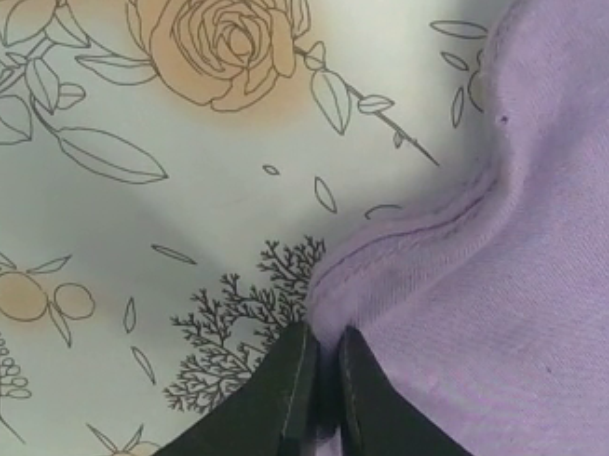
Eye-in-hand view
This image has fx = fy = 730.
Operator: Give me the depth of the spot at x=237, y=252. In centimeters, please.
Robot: approx. 14.4 cm
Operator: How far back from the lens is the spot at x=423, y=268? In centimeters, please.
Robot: approx. 14.0 cm
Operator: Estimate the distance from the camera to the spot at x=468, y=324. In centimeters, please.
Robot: approx. 14.6 cm
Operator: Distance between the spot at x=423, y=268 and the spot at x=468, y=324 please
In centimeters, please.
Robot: approx. 1.6 cm
